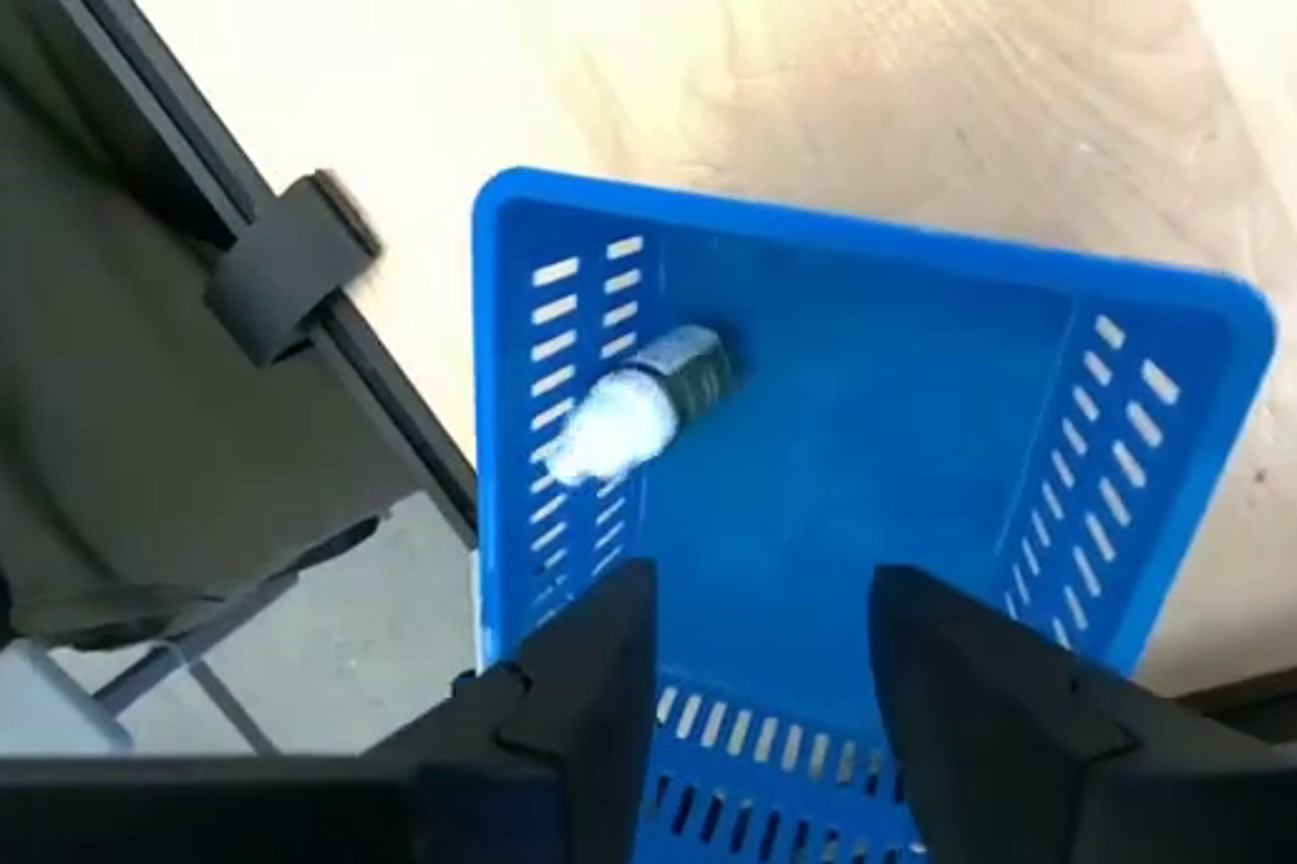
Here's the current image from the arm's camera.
Q: If this photo were printed as a transparency, would the blue basket at (880, 421) appear on the right or left when viewed face-up?
A: right
Q: If someone blew on the blue basket at (880, 421) from the side facing the middle of the photo, which way would it drift in the image, left or right?
A: right
